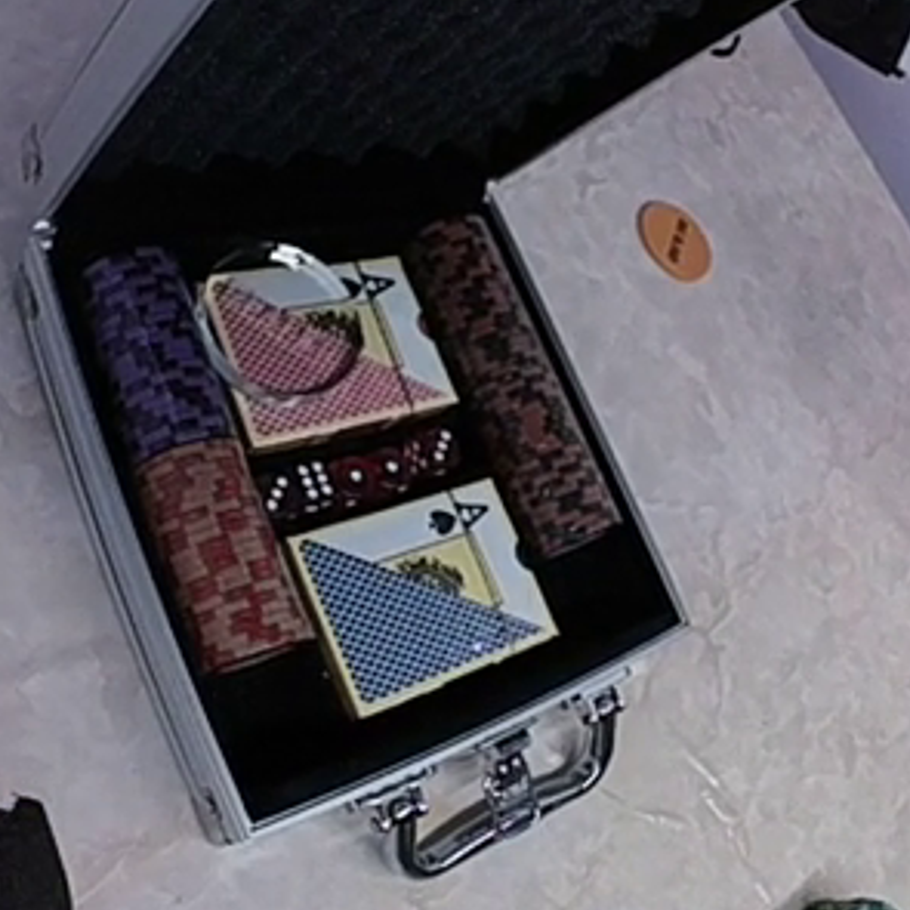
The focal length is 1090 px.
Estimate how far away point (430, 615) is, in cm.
36.5
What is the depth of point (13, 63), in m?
0.404
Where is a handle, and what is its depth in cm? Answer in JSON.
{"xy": [522, 797], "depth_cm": 36.3}
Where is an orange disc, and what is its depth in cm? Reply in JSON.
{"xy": [670, 239], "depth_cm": 58.5}
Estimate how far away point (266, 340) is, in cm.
37.7
